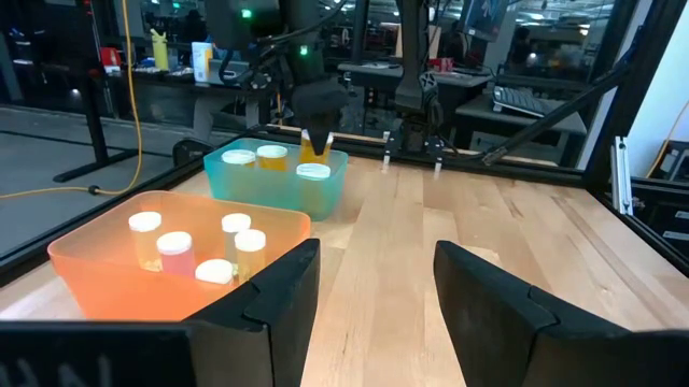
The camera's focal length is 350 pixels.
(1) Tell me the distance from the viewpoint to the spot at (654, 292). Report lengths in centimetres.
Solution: 39.3 cm
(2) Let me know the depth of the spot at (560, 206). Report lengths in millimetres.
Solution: 605 mm
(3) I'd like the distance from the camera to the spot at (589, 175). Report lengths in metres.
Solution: 0.693 m
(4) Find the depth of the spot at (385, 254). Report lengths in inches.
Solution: 16.5 in
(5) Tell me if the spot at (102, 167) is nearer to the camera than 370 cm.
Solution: yes
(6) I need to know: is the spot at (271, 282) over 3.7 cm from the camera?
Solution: yes
